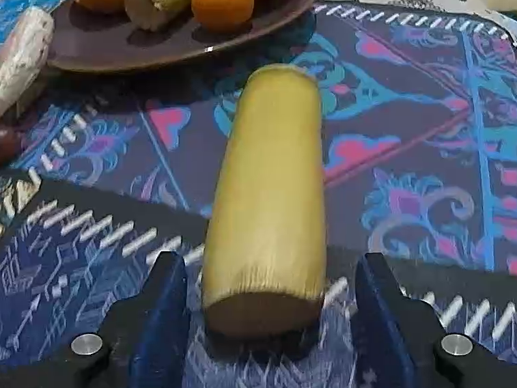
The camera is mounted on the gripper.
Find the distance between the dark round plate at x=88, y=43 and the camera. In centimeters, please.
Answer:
25.6 centimeters
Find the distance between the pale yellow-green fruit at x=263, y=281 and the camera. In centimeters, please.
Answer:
10.3 centimeters
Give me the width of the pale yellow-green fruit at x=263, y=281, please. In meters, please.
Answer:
0.034 meters
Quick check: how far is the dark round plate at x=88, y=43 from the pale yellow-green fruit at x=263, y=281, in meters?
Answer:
0.222 meters
